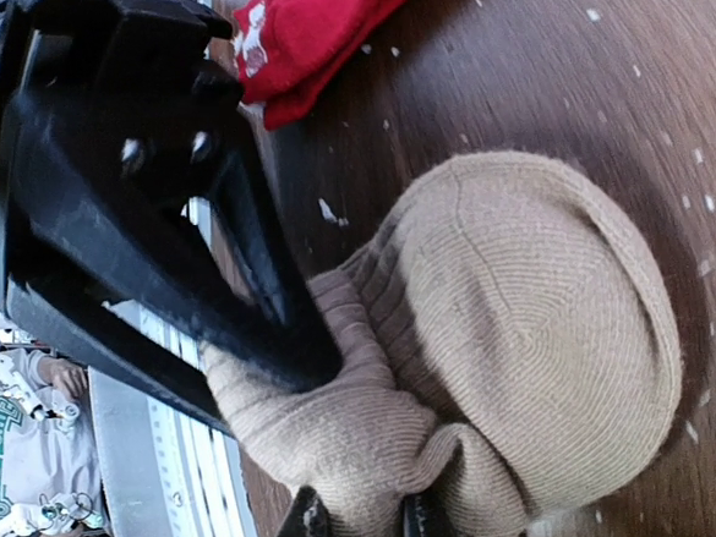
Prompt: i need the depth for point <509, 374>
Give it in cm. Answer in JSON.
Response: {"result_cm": 6.9}

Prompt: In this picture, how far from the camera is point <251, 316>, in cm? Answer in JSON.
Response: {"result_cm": 7.9}

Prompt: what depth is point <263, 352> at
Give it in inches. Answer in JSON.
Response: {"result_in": 3.0}

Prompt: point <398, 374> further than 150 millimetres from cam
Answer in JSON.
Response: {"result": false}

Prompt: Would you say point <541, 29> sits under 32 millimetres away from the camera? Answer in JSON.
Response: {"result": false}

